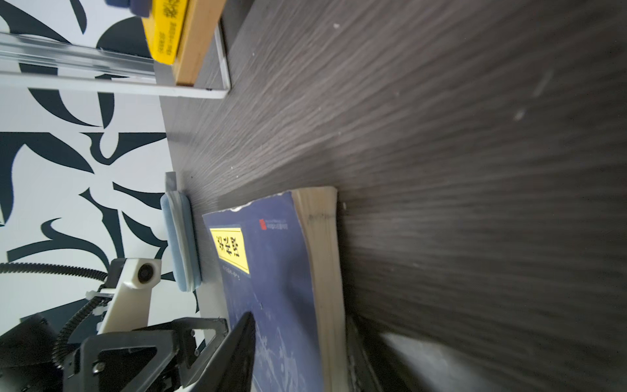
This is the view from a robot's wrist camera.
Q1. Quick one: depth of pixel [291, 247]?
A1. 94 mm

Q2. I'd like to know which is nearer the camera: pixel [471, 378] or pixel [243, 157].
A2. pixel [471, 378]

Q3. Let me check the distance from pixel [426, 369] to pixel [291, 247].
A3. 60 mm

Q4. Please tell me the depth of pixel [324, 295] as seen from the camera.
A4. 86 mm

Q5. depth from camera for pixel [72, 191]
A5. 465 mm

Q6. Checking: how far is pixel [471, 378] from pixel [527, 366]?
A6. 15 mm

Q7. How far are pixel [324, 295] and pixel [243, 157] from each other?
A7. 116 mm

